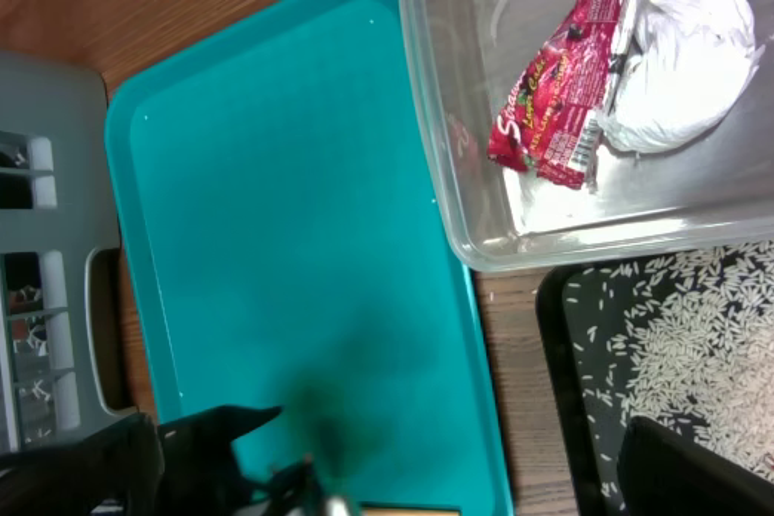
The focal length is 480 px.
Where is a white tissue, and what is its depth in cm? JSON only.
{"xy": [693, 68], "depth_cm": 22.2}
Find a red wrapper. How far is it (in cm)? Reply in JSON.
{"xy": [544, 135], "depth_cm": 27.1}
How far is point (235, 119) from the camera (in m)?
0.388
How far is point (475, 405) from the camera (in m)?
0.322
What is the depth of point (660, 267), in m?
0.270
